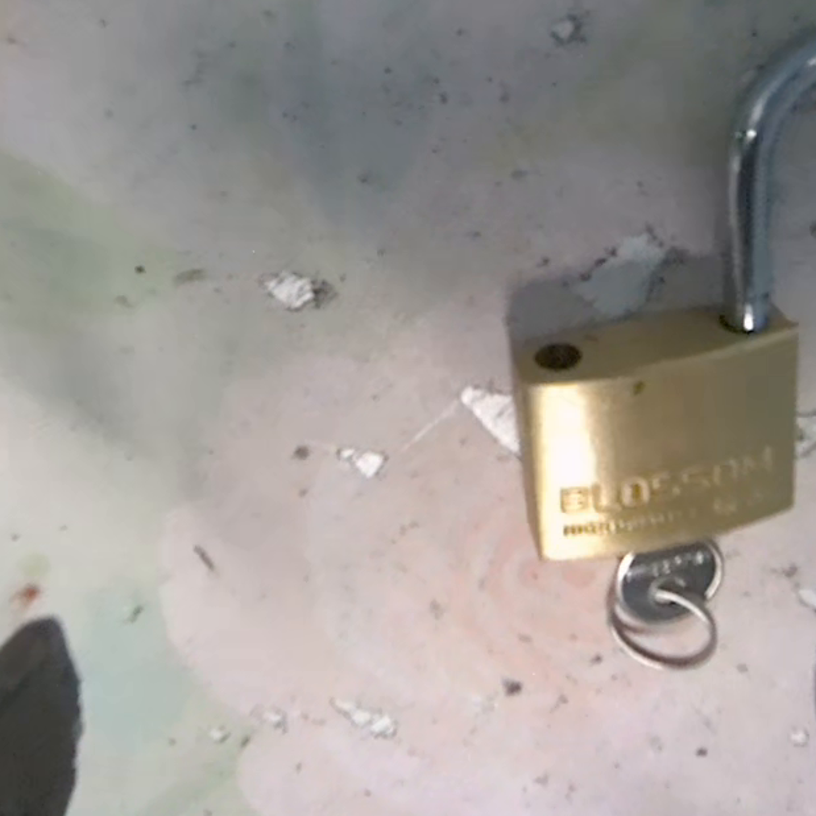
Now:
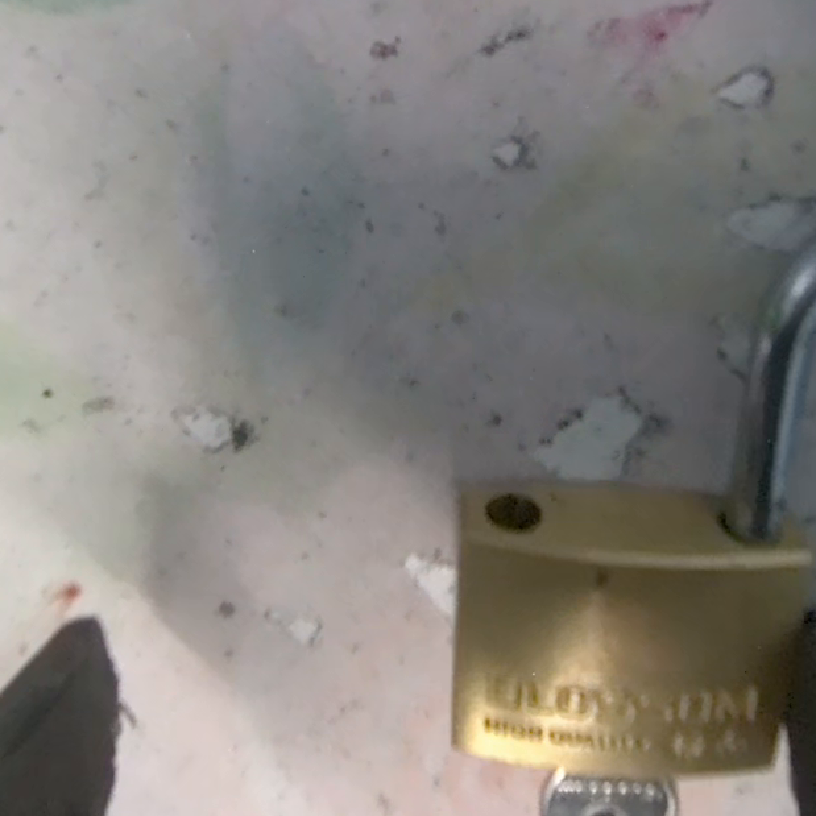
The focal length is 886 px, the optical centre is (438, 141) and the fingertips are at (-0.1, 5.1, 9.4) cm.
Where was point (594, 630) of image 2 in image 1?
[636, 430]
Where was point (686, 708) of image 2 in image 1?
[718, 476]
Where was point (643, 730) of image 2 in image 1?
[687, 502]
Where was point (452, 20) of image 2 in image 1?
out of view
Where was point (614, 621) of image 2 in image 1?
[652, 418]
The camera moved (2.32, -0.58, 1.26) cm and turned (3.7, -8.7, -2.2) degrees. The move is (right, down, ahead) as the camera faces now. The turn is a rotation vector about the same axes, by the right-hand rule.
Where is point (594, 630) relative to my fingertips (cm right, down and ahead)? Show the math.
Same point in image 1: (636, 430)
Lens distortion: small
With the camera's turn undone = (636, 430) rotated by (-3.7, 8.7, 2.2) degrees = (777, 521)
Shift in x = 777 − 594 = 183 px
Pixels from centre = 777 − 438 = 339 px
Depth = (focal length × move right − pixels from centre × move ahead) ÷ shift = (886 × 2.32 − 339 × 1.26) ÷ 183 = (2055.52 − 427.14) ÷ 183 = 1628.38 ÷ 183 = 8.9 cm
Right of the camera ≈ 1.6 cm
Down from the camera ≈ 4.6 cm
From the fingertips = (right, down, depth) − fingertips = (1.6, 4.6, 8.9) − (-0.1, 5.1, 9.4) = (1.7, -0.5, -0.5) cm
If I closed now, would that point be between the fingertips? yes
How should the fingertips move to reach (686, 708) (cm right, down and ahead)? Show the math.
Same point in image 1: (718, 476)
Lens distortion: small
With the camera's turn undone = (718, 476) rotated by (-3.7, 8.7, 2.2) degrees = (870, 581)
Shift in x = 870 − 686 = 184 px
Pixels from centre = 870 − 438 = 432 px
Depth = (focal length × move right − pixels from centre × move ahead) ÷ shift = (886 × 2.32 − 432 × 1.26) ÷ 184 = (2055.52 − 544.32) ÷ 184 = 1511.2 ÷ 184 = 8.2 cm
Right of the camera ≈ 2.3 cm
Down from the camera ≈ 4.9 cm
From the fingertips = (right, down, depth) − fingertips = (2.3, 4.9, 8.2) − (-0.1, 5.1, 9.4) = (2.4, -0.2, -1.2) cm
If I closed now, would that point be between the fingertips? maybe
